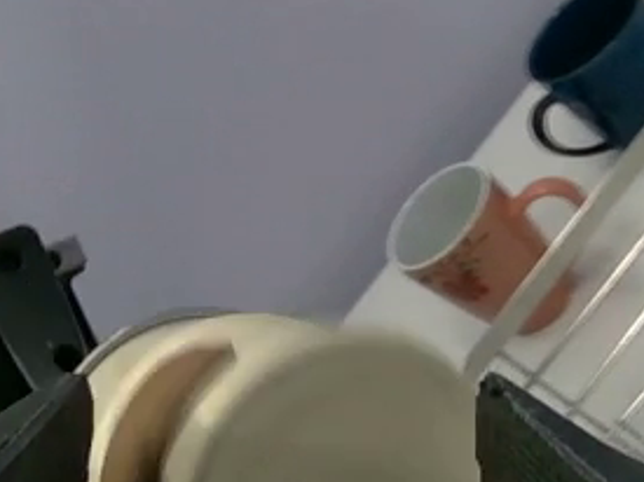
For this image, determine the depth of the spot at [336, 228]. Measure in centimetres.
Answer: The camera is 81.7 cm from the spot at [336, 228].
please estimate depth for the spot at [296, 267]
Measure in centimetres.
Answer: Estimated at 81.6 cm.
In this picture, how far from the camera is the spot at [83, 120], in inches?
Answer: It's roughly 28.5 in from the lens.
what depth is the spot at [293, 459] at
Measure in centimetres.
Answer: It's 14.4 cm away.
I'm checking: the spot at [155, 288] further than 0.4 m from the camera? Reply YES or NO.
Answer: YES.
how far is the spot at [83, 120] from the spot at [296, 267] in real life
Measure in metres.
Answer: ~0.224 m
